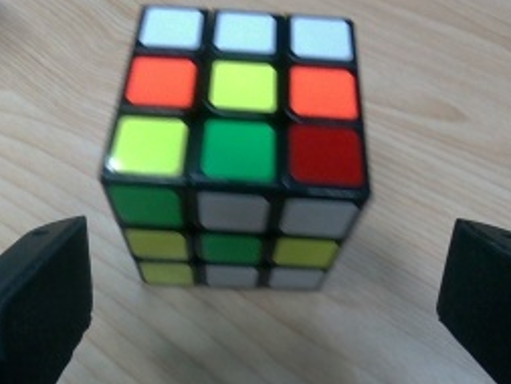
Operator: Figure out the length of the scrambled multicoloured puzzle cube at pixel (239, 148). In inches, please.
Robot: 2.9 inches
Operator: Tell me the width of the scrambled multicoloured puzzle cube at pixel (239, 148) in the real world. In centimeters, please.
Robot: 5.3 centimeters
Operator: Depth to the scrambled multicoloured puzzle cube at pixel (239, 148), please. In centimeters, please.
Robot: 9.2 centimeters
